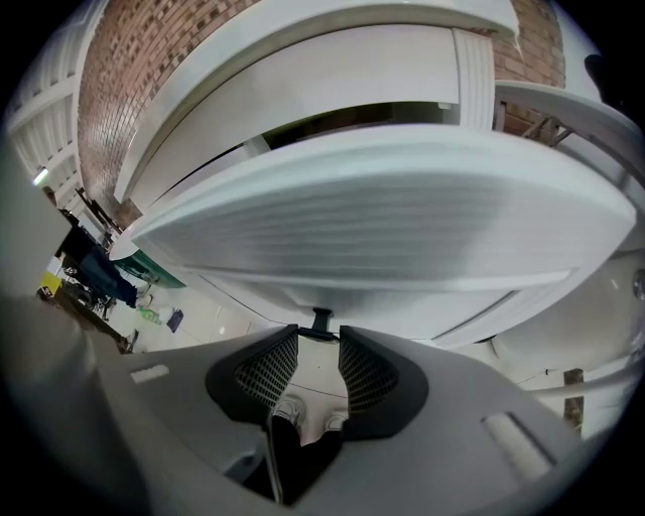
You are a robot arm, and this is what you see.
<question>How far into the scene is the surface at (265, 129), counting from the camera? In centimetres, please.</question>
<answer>The surface at (265, 129) sits about 17.9 cm away.</answer>
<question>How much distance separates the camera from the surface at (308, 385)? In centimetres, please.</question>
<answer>About 49.5 cm from the camera.</answer>
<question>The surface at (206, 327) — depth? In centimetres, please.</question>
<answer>Estimated at 78.5 cm.</answer>
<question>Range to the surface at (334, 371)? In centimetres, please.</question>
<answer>51.6 cm or so.</answer>
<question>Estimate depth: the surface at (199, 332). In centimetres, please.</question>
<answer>Its depth is about 78.0 cm.</answer>
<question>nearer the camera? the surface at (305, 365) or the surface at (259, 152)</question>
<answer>Looks like the surface at (259, 152).</answer>
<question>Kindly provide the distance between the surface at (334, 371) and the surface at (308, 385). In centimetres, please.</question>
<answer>Around 11.8 cm.</answer>
